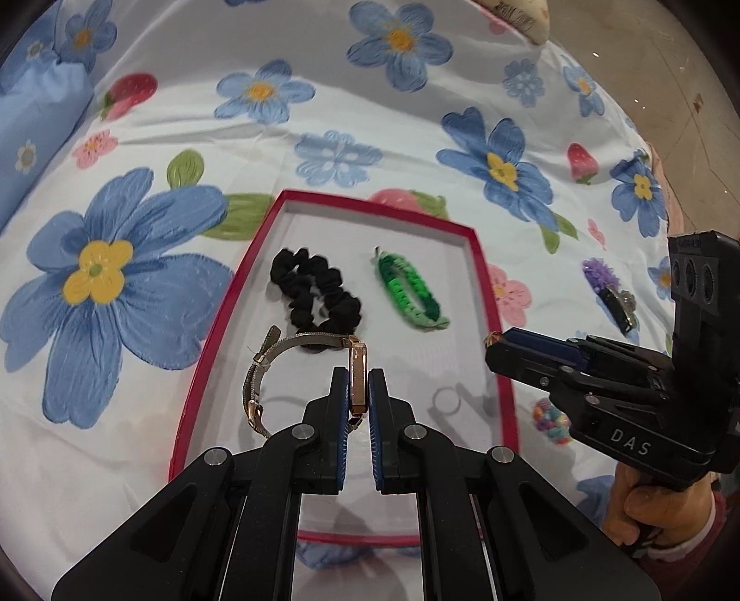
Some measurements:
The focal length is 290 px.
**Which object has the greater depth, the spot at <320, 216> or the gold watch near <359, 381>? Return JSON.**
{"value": "spot at <320, 216>"}

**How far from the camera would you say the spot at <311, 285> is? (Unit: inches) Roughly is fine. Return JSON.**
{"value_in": 9}

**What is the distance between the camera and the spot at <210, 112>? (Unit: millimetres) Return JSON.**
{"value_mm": 292}

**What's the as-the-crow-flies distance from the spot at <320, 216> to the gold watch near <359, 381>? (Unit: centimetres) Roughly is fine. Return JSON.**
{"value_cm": 22}

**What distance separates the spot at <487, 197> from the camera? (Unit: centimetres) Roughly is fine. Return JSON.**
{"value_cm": 37}

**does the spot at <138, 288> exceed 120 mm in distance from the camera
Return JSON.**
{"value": true}

